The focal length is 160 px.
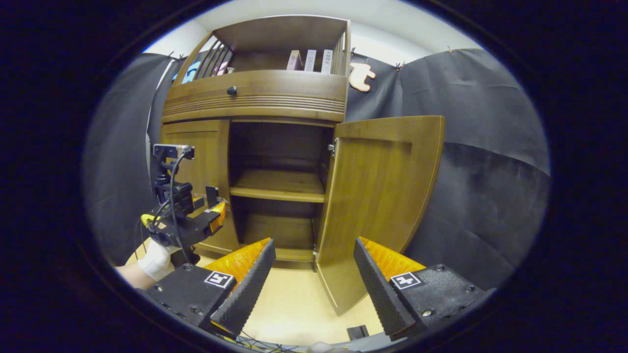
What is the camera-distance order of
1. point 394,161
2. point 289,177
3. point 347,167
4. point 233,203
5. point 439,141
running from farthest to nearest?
point 289,177 > point 233,203 > point 347,167 > point 394,161 > point 439,141

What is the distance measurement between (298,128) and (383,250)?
0.685m

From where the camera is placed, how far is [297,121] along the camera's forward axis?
0.346 m

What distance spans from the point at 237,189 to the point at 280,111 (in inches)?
10.58

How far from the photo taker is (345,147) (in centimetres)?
31.4

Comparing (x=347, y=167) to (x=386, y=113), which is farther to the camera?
(x=386, y=113)

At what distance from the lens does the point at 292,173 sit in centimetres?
65.5

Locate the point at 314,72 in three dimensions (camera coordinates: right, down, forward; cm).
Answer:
(-0.2, -30.6, 30.7)

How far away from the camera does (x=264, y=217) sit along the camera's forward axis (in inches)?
29.79

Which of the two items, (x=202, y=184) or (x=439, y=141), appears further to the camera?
(x=202, y=184)

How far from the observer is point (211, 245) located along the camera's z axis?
1.440ft

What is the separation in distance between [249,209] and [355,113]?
0.900 meters

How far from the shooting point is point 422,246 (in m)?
0.674

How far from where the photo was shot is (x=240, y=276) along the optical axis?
7.8cm

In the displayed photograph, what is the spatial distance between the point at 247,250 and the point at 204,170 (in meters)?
0.355

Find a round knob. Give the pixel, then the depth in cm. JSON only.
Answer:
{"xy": [231, 90], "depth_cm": 27.9}

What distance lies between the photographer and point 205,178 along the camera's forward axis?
36.1 centimetres

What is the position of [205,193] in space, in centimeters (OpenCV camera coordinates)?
(-31.9, 4.5, 37.5)
